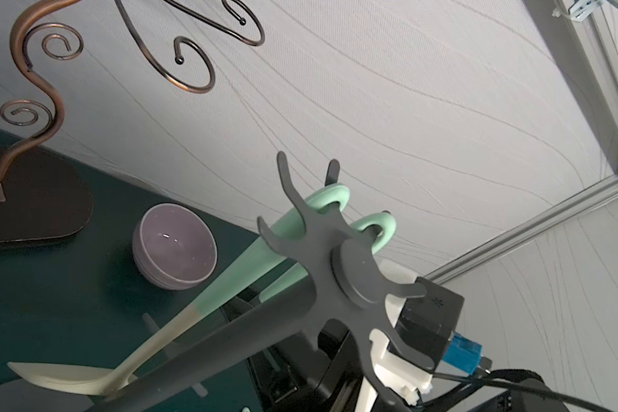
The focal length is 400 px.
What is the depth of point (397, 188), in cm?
73.7
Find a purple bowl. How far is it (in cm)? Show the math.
Pixel: (172, 249)
Edge pixels: (139, 270), (206, 225)
Apparent span = √((206 - 139)² + (270 - 225)²) = 81 px
Actual span ≈ 11.5 cm
Depth = focal length · actual span / apparent span = 400 · 11.5 / 81 = 56.8 cm
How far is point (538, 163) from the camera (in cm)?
73.5
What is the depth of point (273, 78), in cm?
51.7
